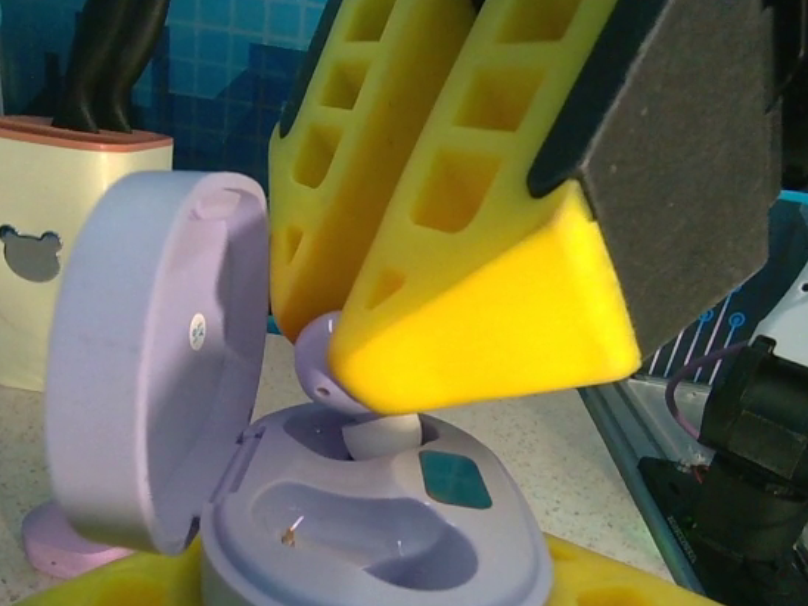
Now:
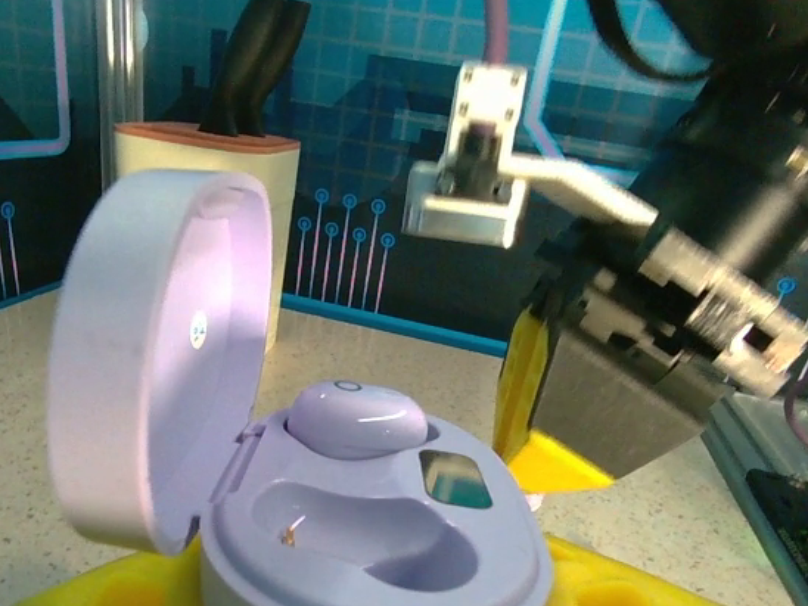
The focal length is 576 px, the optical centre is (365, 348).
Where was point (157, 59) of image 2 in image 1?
[14, 45]
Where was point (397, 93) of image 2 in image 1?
[283, 85]
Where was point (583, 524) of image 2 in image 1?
hidden
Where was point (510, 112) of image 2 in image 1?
moved
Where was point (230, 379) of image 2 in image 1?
moved
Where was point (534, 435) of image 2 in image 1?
hidden
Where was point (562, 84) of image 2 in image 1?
hidden
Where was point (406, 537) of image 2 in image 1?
moved
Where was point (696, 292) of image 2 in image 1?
hidden
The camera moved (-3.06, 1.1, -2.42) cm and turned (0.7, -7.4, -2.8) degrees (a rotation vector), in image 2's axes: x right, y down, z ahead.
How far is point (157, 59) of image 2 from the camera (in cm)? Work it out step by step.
In image 1: (14, 45)
Lens distortion: small
Without the rotation = (14, 45) rotated by (-0.7, 7.4, 2.8) degrees = (124, 59)
Shift in x = 124 - 157 = -33 px
Pixels from centre = 124 - 365 = -241 px
Depth = (focal length * move right - pixels from centre * move ahead) / shift = (576 * (-3.06) - (-241) * (-2.42)) / (-33) = (-1762.56 - 583.22) / (-33) = -2345.78 / (-33) = 71.1 cm
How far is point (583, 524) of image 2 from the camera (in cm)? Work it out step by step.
In image 1: hidden, so can't triangulate
Estimated depth ≈ 39.8 cm
